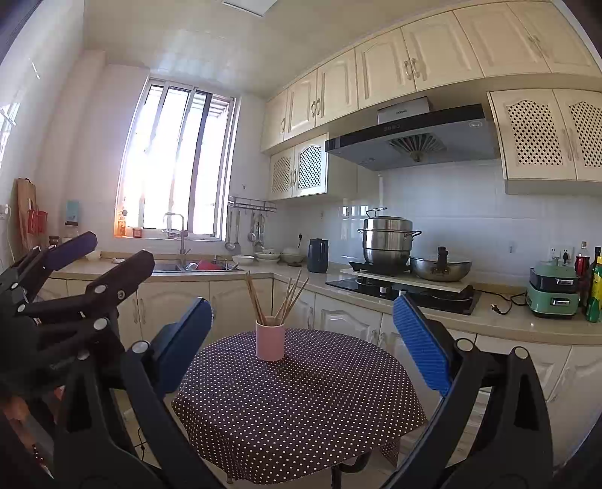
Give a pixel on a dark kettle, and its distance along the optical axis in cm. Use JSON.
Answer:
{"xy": [318, 256], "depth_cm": 155.5}

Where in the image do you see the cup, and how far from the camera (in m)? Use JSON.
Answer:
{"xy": [270, 339], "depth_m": 0.552}

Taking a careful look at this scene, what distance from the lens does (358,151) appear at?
1.23 meters

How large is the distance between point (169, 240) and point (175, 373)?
174.3cm

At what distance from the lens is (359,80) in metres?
1.15

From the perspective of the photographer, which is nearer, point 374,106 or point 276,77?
point 374,106

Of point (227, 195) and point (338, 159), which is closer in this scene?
point (338, 159)

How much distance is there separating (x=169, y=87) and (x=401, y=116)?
1.88 meters

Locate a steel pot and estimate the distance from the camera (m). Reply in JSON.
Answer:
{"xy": [388, 241], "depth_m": 1.097}

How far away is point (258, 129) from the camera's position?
78.77 inches

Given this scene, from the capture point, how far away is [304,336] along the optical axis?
0.74 metres

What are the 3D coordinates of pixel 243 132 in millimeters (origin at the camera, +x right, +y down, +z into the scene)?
(-525, -891, 1916)

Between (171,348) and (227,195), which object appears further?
(227,195)

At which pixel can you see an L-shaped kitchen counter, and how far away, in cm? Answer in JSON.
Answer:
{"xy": [489, 320], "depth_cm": 55.2}

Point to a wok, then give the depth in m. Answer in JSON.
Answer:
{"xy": [440, 267], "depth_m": 0.805}

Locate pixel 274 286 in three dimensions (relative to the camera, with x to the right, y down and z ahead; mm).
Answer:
(-176, 358, 1462)

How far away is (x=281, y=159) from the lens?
6.439 feet

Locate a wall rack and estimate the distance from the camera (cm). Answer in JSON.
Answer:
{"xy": [252, 205], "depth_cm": 199.0}

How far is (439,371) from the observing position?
6.6cm

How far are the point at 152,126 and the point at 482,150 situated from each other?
7.439 feet

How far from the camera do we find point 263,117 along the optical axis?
202.5cm

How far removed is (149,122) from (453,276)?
89.44 inches

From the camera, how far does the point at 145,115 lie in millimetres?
1405
